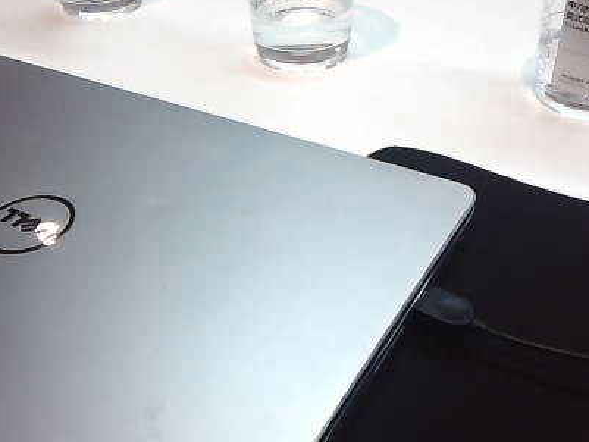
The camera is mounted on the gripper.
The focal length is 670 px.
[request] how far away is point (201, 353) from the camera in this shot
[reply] 23.0cm
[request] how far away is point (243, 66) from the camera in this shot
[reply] 46.1cm
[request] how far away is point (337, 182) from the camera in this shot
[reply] 30.6cm
